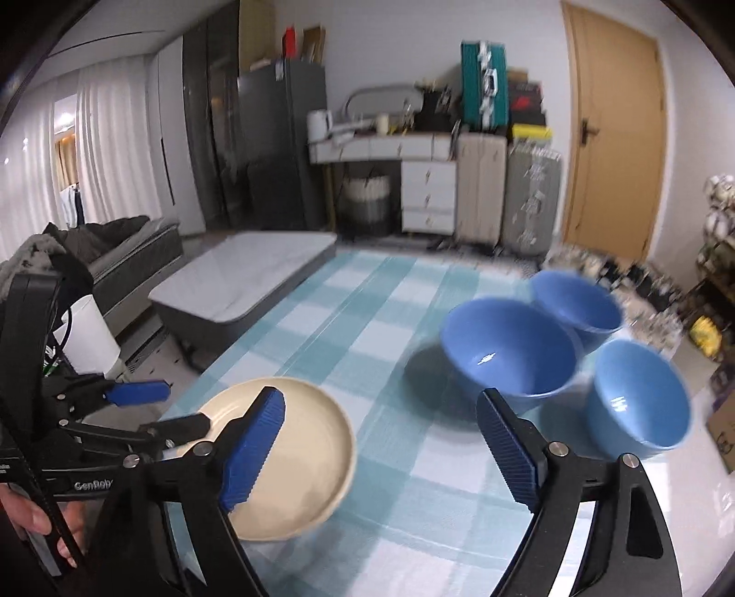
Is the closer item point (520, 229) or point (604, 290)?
point (604, 290)

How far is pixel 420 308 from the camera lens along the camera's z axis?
48.6cm

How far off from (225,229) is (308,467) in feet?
9.20

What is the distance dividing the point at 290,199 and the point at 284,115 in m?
0.66

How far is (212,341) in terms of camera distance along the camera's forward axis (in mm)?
710

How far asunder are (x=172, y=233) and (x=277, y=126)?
1.04 meters

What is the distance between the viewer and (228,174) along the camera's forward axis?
2000mm

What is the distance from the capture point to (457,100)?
4.385 ft

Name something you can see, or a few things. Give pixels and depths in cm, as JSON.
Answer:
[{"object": "largest bowl", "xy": [508, 352], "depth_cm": 35.3}]

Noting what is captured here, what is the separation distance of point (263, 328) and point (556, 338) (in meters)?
0.45

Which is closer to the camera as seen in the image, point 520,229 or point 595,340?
point 595,340

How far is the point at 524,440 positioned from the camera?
75mm

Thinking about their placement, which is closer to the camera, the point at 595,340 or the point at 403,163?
the point at 595,340

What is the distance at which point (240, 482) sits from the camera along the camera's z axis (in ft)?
0.22

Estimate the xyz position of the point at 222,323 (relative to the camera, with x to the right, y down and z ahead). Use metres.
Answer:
(-0.401, 0.013, 0.637)

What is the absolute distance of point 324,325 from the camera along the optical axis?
1.504 feet

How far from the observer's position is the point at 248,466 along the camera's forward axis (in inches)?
3.01

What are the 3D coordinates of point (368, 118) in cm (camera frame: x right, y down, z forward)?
(-9.5, -154.5, 177.4)
